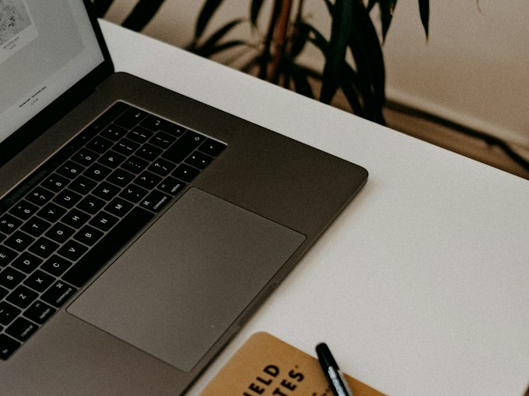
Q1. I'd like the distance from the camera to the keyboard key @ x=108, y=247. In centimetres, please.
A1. The keyboard key @ x=108, y=247 sits 102.1 cm from the camera.

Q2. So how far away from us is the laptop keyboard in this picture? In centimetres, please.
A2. The laptop keyboard is at a depth of 103.0 cm.

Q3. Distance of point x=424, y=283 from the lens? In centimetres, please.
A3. The picture puts point x=424, y=283 at a depth of 102.0 cm.

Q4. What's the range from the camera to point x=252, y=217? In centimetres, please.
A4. Point x=252, y=217 has a depth from the camera of 104.7 cm.

